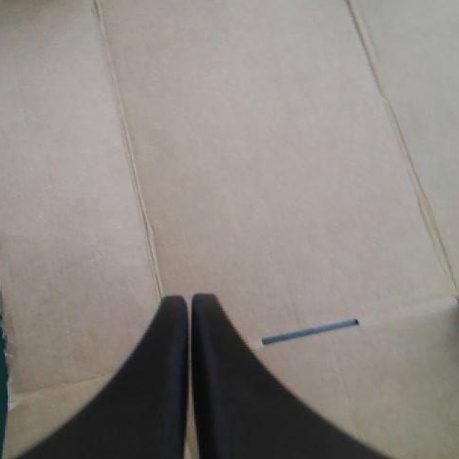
Please estimate the fingertips' distance from the narrower strip at (328, 327). (Unit: cm) 20.0 cm
